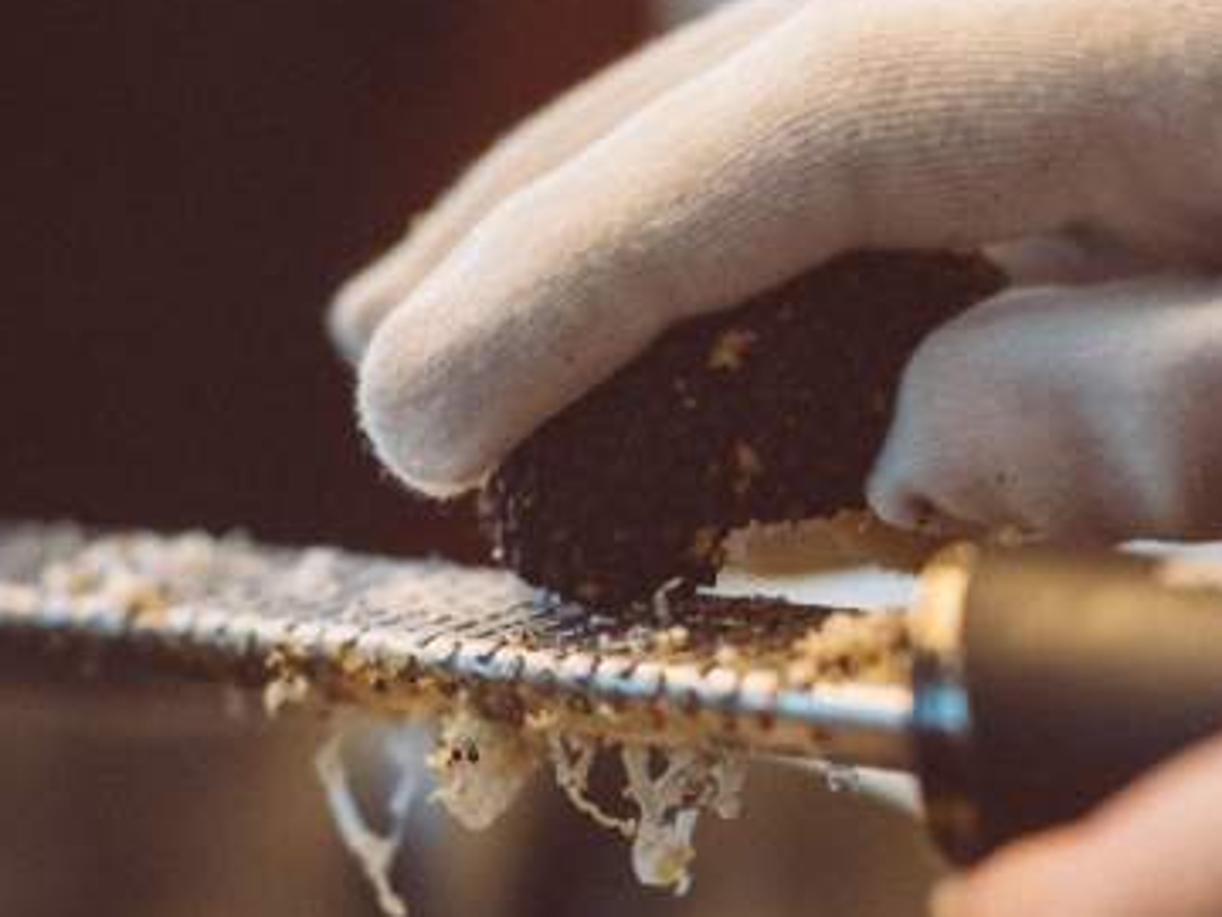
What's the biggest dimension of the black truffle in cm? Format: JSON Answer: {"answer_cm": 4.6}
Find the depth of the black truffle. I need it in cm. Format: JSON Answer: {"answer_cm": 28.3}
